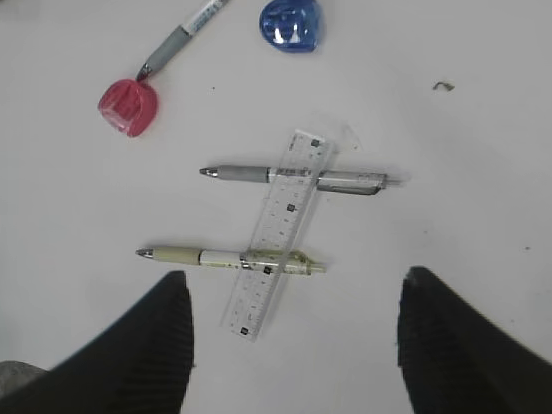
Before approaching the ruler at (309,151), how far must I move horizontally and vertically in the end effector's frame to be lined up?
To line the gripper up with the ruler at (309,151) in its own frame, it should move 1.6 centimeters to the right and 5.2 centimeters down.
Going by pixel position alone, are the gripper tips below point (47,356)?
No.
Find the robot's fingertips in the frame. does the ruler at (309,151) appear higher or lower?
In the frame, the ruler at (309,151) appears higher than the robot's fingertips.
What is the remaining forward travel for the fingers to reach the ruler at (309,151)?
The remaining forward travel before the fingers are even with the ruler is 22.4 centimeters.
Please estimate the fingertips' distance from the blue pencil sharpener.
Distance from the claw tips to the blue pencil sharpener is estimated at 25.7 centimeters.
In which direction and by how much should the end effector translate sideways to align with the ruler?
The arm's lateral step to align the jaws with the ruler is 1.6 centimeters to the right.
